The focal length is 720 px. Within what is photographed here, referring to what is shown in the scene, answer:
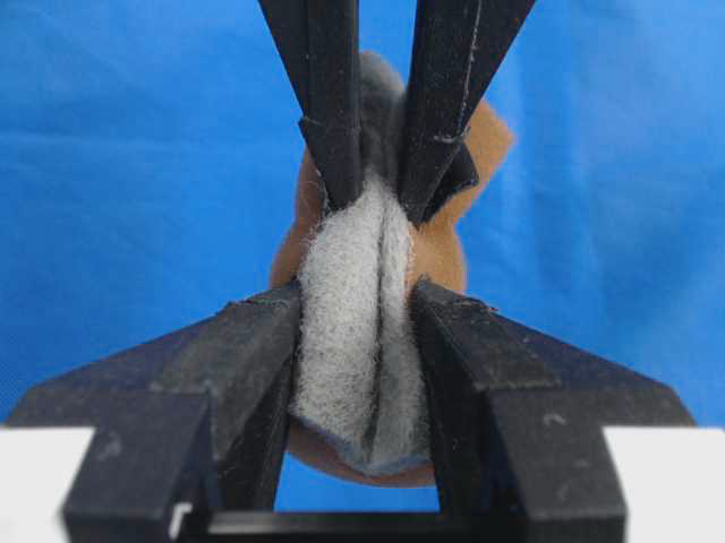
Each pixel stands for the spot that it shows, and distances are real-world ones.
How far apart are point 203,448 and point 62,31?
0.967 feet

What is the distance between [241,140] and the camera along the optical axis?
12.10 inches

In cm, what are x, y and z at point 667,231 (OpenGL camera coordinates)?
(13.2, 1.5, -29.9)

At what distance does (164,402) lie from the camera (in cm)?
8.0

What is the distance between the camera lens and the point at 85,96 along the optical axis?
31.1 centimetres

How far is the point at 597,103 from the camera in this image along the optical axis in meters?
0.316

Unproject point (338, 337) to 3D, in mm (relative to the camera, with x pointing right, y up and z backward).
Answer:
(-2, -12, -124)

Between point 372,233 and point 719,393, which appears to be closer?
point 372,233

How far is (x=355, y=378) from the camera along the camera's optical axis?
0.403 ft

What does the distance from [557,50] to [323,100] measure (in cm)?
23.6

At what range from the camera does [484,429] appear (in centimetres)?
8.3

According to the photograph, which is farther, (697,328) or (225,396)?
(697,328)

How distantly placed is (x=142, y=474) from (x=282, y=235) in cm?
23.0

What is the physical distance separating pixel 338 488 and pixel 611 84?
0.689 ft

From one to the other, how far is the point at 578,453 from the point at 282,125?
257 mm

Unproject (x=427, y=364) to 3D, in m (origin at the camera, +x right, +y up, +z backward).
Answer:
(0.014, -0.017, -0.126)

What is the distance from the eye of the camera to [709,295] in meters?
0.291

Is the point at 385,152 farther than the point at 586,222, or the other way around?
the point at 586,222

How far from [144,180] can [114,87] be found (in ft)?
0.152

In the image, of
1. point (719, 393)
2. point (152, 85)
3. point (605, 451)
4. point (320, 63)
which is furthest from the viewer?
point (152, 85)

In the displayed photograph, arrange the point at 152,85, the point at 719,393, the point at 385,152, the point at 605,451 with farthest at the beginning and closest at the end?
1. the point at 152,85
2. the point at 719,393
3. the point at 385,152
4. the point at 605,451

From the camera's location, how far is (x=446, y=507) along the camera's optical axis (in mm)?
114

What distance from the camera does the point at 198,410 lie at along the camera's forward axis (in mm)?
78
